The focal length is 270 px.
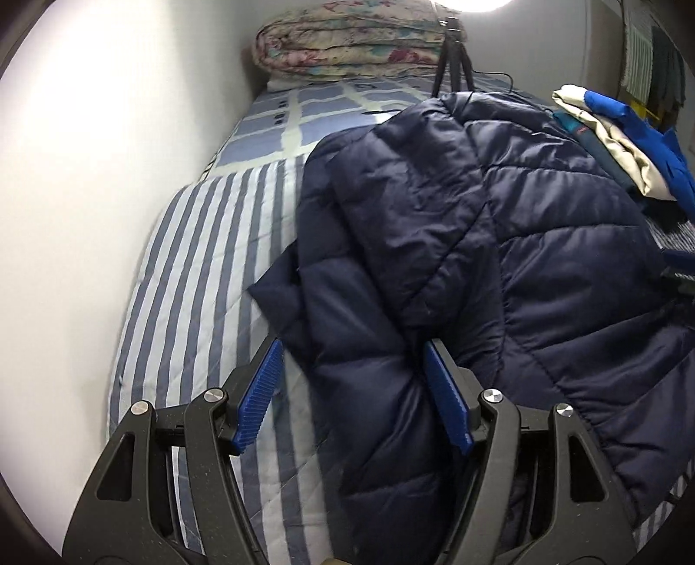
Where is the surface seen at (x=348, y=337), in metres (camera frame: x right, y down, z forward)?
(0.000, 0.026, 0.115)

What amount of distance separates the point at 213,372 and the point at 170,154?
354 millimetres

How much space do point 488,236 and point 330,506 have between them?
14.5cm

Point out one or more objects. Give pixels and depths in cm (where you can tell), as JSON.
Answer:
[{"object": "black tripod", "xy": [451, 65], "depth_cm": 33.4}, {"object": "striped bedcover", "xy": [195, 278], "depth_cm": 19.4}, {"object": "white wall", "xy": [108, 152]}, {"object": "navy puffer jacket", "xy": [499, 243]}, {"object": "floral quilt roll", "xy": [356, 44]}]

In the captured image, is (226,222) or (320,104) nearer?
(226,222)

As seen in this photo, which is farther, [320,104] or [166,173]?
[320,104]

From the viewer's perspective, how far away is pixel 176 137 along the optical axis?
322 mm

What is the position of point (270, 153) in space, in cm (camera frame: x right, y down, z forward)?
(-12.0, -19.3, 37.0)

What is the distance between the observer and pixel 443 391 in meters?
0.083

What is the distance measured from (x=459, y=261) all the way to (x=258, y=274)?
0.461ft

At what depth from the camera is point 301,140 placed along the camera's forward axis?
1.257 ft

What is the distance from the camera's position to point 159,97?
0.848ft

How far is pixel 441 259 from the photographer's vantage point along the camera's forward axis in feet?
0.371

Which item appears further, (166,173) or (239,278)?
(166,173)

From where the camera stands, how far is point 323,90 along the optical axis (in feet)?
2.086

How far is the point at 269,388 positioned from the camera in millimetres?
93

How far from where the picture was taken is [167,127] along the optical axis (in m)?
0.295

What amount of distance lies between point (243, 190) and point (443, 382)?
0.916ft
